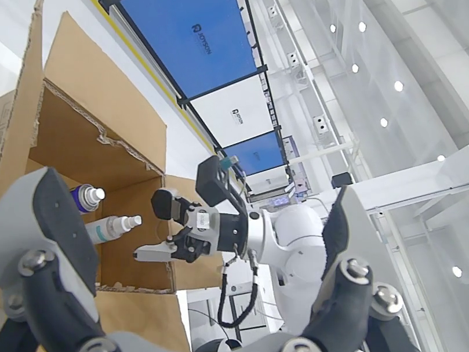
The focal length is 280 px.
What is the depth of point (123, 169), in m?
0.526
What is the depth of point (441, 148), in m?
4.660
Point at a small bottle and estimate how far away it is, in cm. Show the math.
Position in the image: (87, 196)
Edges: (83, 184), (95, 209)
Size in the image = √((95 − 83)² + (209 − 184)²) = 28 px
Actual size ≈ 4.3 cm
Depth = focal length × actual size / size in the image = 280 × 4.3 / 28 = 43.0 cm
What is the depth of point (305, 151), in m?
6.241
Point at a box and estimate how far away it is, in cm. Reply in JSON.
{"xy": [77, 118], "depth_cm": 38.5}
